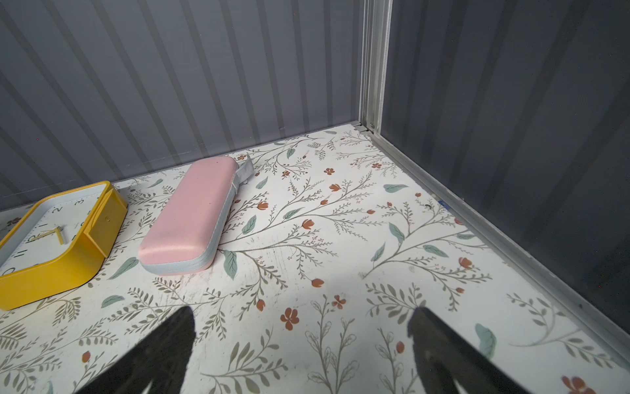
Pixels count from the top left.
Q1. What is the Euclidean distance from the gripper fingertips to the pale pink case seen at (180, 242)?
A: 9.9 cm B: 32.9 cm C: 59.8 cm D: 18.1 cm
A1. D

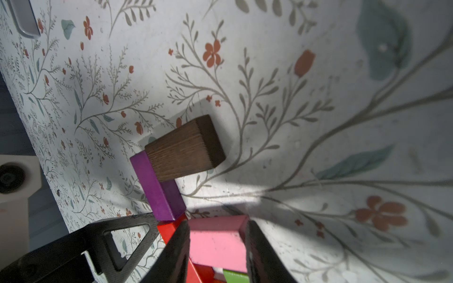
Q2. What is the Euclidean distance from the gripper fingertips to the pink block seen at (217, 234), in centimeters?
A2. 0.7 cm

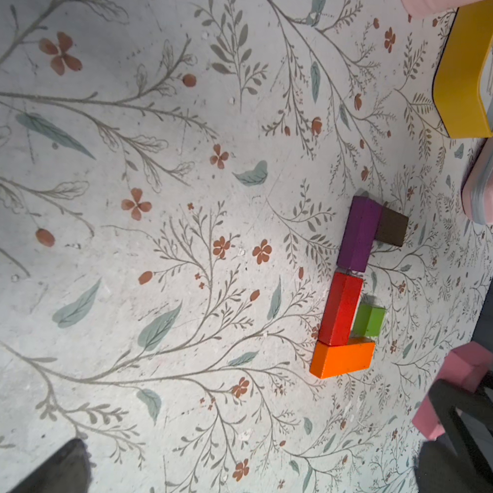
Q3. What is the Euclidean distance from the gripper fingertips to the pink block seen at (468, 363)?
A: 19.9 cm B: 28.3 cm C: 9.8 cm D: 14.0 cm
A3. D

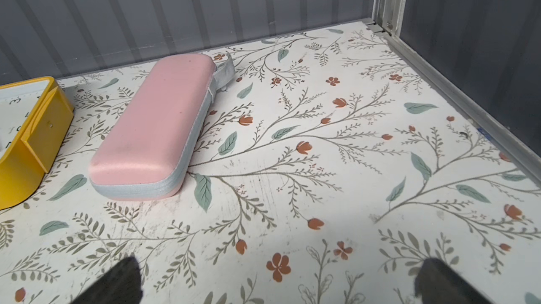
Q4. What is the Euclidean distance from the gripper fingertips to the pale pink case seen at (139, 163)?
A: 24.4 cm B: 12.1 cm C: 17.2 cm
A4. C

